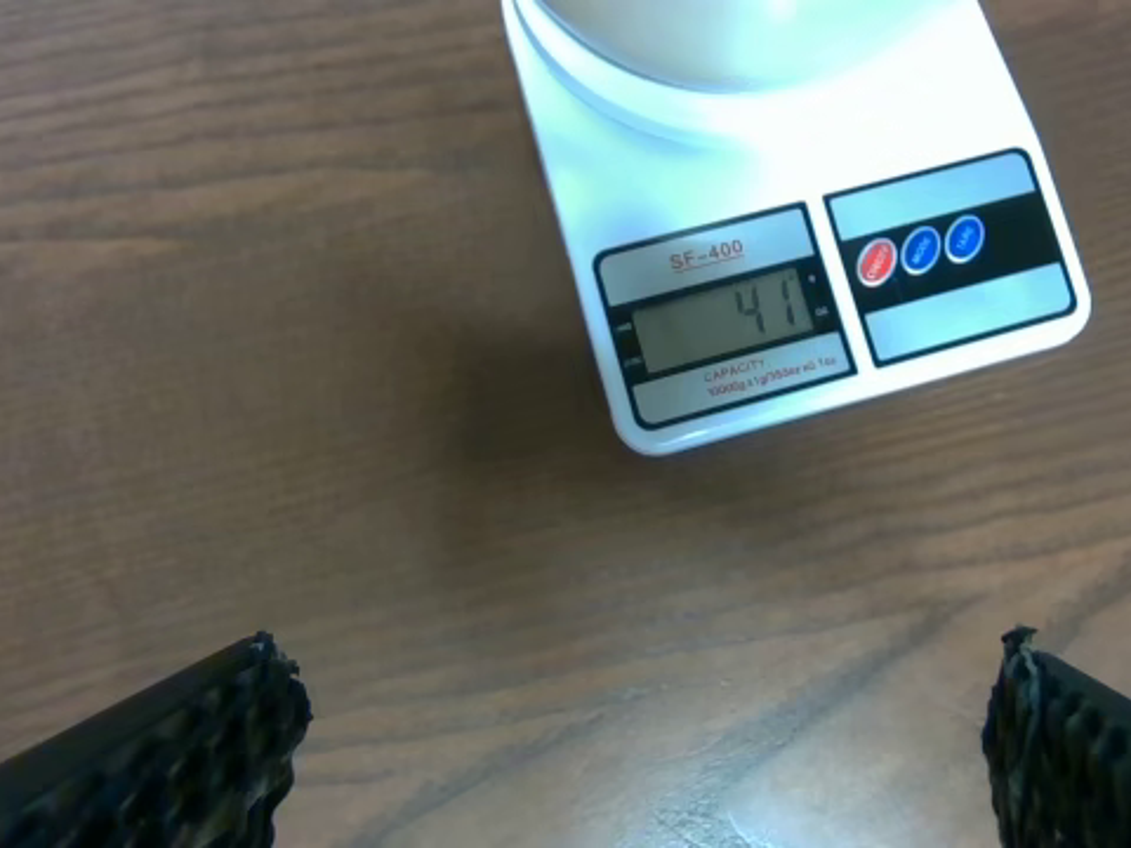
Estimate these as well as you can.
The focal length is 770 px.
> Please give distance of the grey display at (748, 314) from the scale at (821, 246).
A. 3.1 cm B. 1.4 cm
A. 3.1 cm
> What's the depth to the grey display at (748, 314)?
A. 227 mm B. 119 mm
A. 227 mm
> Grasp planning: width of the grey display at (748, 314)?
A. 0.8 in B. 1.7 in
A. 0.8 in
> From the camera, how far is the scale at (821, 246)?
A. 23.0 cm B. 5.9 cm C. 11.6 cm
A. 23.0 cm
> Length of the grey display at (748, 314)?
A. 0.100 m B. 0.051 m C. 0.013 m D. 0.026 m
B. 0.051 m
